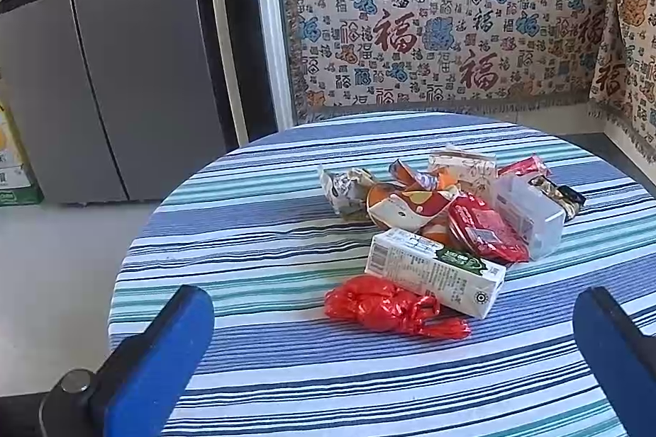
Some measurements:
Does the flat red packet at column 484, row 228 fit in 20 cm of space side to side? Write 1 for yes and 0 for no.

1

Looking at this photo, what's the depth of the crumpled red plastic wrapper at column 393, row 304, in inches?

13.7 in

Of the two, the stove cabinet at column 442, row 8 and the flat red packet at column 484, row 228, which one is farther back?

The stove cabinet

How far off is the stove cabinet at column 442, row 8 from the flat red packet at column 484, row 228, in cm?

85.2 cm

